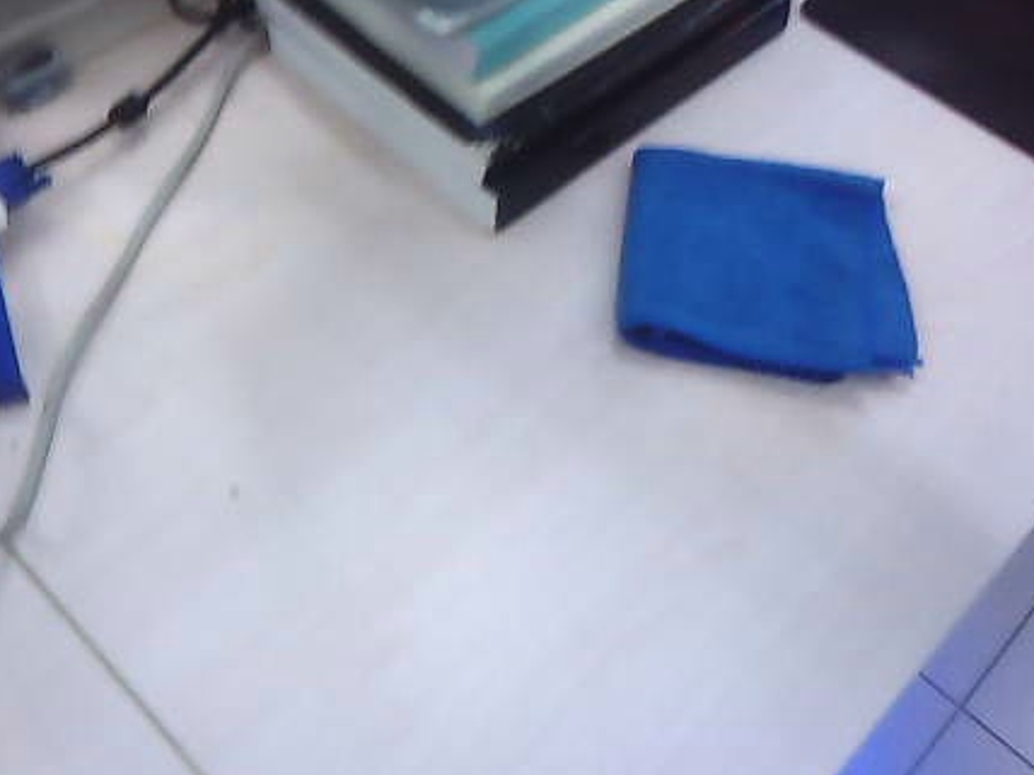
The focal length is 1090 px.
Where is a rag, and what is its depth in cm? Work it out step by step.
Position in the image: (767, 264)
Endpoints: (622, 249), (907, 286)
Size in the image = √((907 − 622)² + (286 − 249)²) = 287 px
Physical size ≈ 16.5 cm
Distance from the camera = focal length × physical size ÷ size in the image = 1090 × 16.5 ÷ 287 = 62.7 cm
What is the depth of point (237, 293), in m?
0.63
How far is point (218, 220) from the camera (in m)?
0.66
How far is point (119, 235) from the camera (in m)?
0.65
